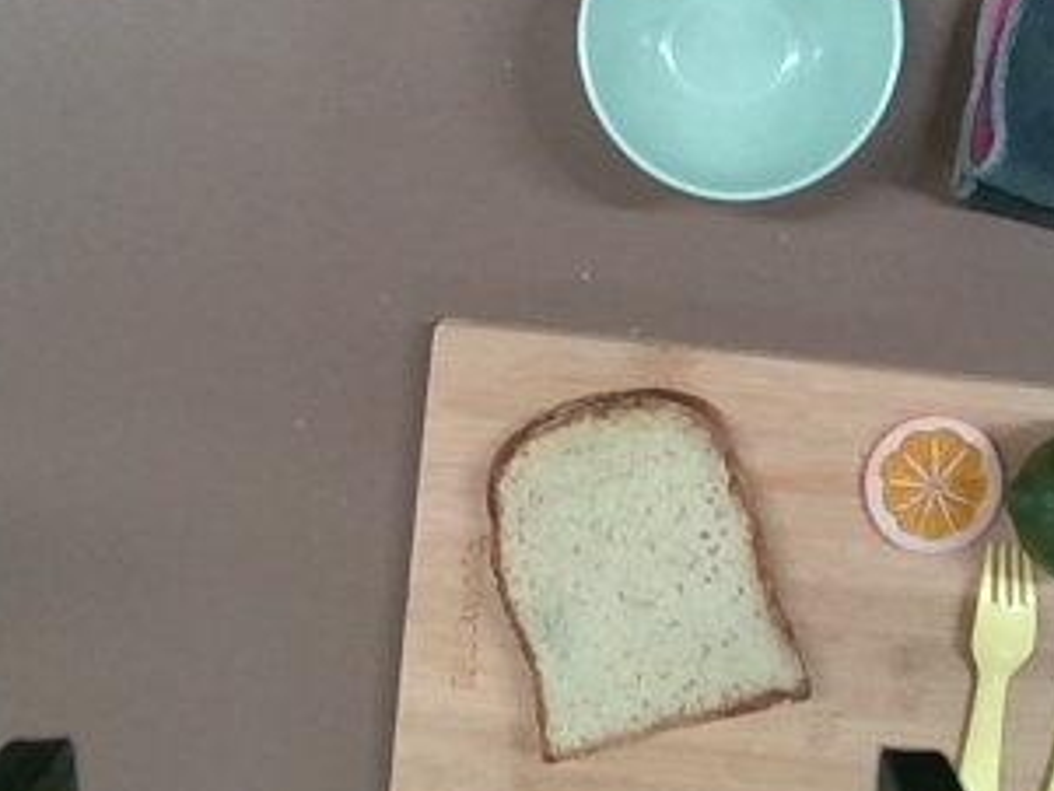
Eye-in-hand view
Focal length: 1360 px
**Question:** How about the orange slice seen at (933, 477), does it exceed 30 mm across? Answer yes or no.
**Answer:** yes

**Question:** Measure how far the pale green bowl seen at (737, 19) and the orange slice seen at (933, 477) are from each other. Answer in mm. Digits only.
**Answer:** 205

**Question:** From this vantage point, how far off is the orange slice seen at (933, 477)? Answer in mm. Digits only.
**Answer:** 561

